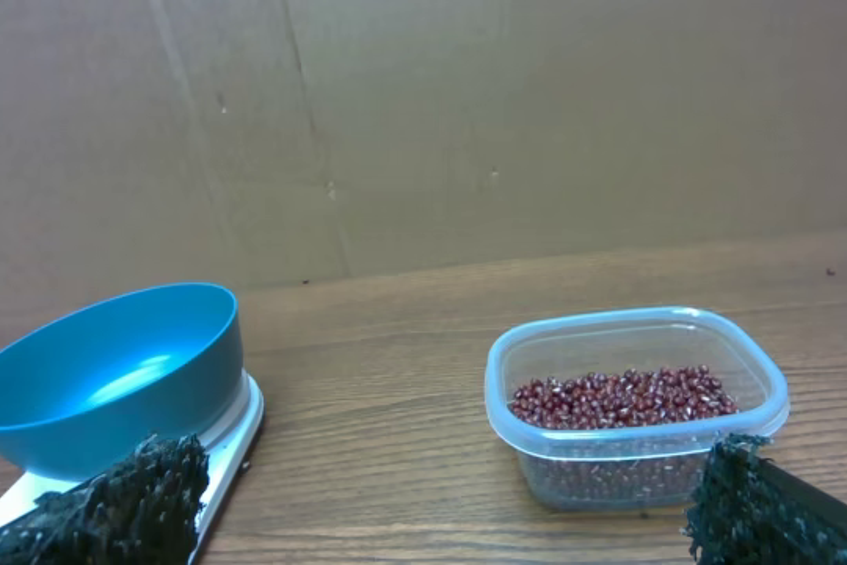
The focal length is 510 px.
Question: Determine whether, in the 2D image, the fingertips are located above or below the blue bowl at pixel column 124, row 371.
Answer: below

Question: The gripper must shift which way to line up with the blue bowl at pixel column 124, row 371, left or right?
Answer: left

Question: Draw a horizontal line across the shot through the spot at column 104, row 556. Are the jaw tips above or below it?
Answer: above

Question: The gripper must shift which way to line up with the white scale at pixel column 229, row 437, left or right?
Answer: left

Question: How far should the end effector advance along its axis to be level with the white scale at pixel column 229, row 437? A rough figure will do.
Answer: ~21 centimeters

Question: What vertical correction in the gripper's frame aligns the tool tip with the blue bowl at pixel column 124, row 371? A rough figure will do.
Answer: 17 centimeters down

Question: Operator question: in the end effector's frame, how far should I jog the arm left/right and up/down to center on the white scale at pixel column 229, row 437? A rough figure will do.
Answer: 16 centimeters to the left; 18 centimeters down

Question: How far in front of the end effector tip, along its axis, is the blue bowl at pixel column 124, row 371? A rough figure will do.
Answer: ~27 centimeters

